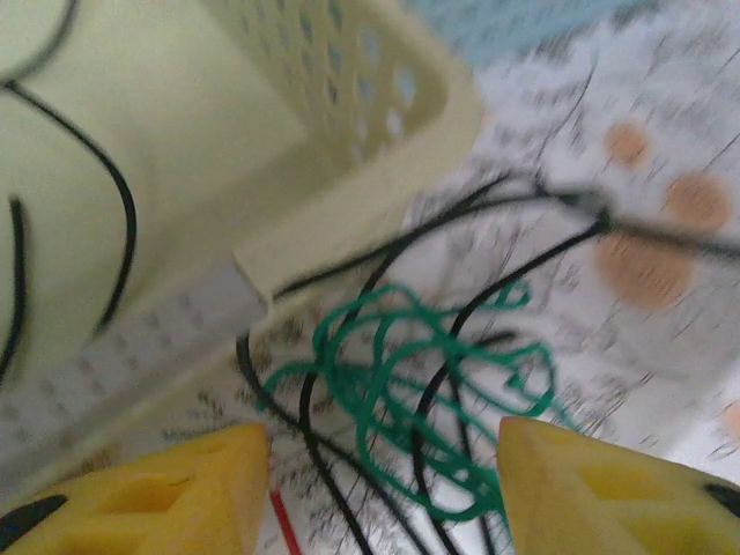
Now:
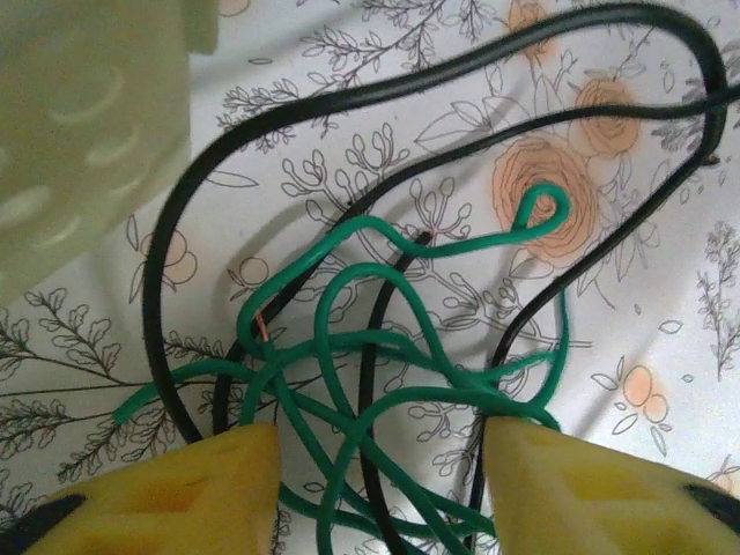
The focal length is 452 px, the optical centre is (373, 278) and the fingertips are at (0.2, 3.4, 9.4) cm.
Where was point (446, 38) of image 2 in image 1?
[558, 153]
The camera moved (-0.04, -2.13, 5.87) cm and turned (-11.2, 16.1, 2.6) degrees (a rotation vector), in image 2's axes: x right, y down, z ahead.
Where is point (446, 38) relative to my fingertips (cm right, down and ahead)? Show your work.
In image 1: (558, 153)
Lens distortion: small
Without the rotation = (558, 153) rotated by (11.2, -16.1, -2.6) degrees = (422, 58)
Parallax in x = 422 - 446 = -24 px
Pixels from centre = 422 - 373 = 49 px
Depth = (focal length * move right - pixels from centre * move ahead) / parallax = (452 * (-0.04) - 49 * 5.87) / (-24) = (-18.08 - 287.63) / (-24) = -305.71 / (-24) = 12.7 cm
Right of the camera = (x - centre x) * depth / focal length = (446 - 373) * 12.7 / 452 = 2.1 cm
Down from the camera = (y - centre y) * depth / focal length = (38 - 278) * 12.7 / 452 = -6.7 cm
From the fingertips = (right, down, depth) - fingertips = (2.1, -6.7, 12.7) - (0.2, 3.4, 9.4) = (1.9, -10.1, 3.3) cm
If I closed now, would that point be between the fingertips? no
